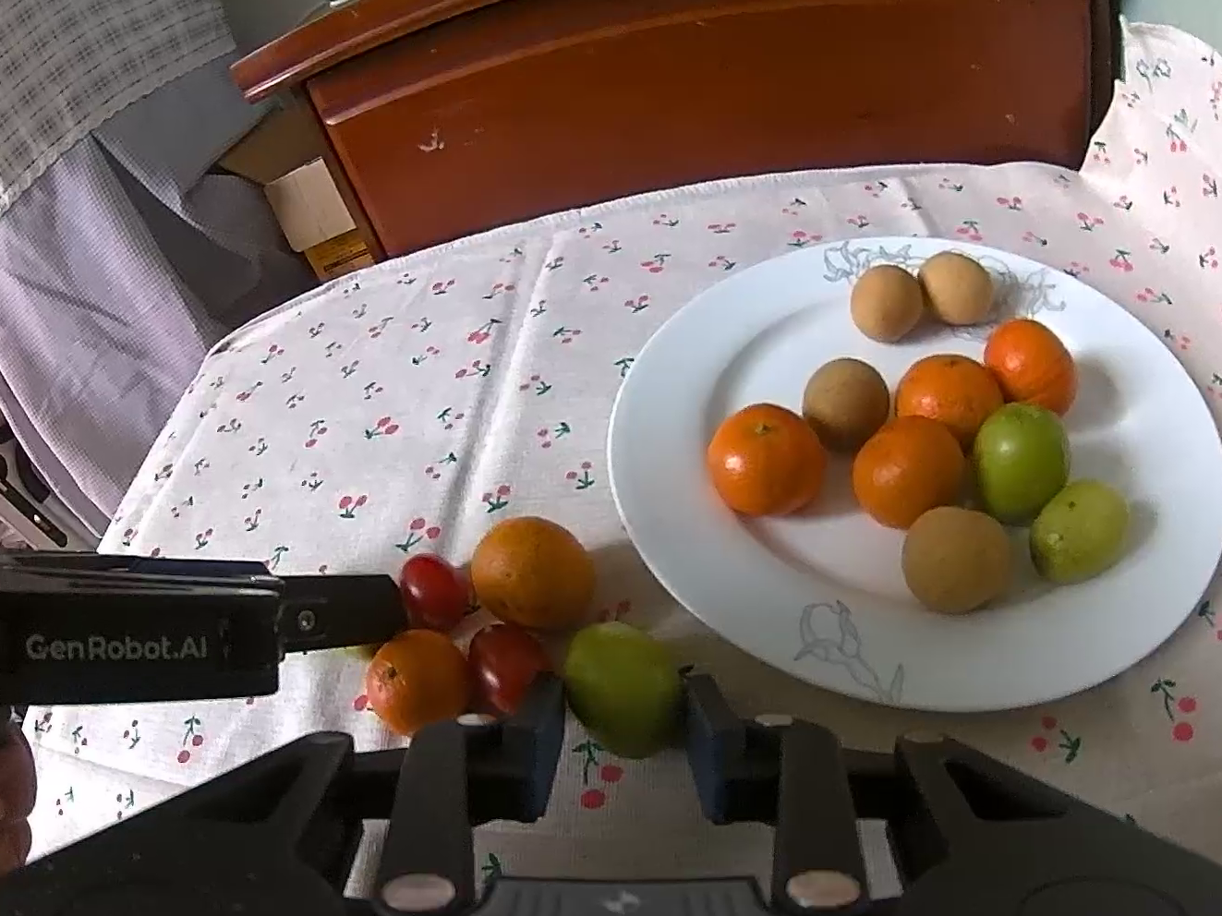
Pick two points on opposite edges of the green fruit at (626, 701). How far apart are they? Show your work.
True size ≈ 3.0 cm
Edges: (609, 622), (639, 757)
Size in pixels = √((639 − 609)² + (757 − 622)²) = 138 px
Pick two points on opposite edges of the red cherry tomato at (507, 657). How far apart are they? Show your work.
True size ≈ 2.1 cm
Edges: (479, 690), (530, 632)
Size in pixels = √((530 − 479)² + (690 − 632)²) = 77 px
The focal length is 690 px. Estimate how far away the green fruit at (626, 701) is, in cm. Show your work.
Depth = focal length × true size / size in pixels = 690 × 3.0 / 138 = 15.0 cm
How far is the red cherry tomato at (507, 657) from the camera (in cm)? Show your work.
Depth = focal length × true size / size in pixels = 690 × 2.1 / 77 = 18.8 cm
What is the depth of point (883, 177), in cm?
31.1
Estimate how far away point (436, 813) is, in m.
0.07
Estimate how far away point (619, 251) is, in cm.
32.7
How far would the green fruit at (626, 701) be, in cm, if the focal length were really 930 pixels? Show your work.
Depth = focal length × true size / size in pixels = 930 × 3.0 / 138 = 20.2 cm
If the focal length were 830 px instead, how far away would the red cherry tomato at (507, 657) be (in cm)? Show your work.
Depth = focal length × true size / size in pixels = 830 × 2.1 / 77 = 22.6 cm
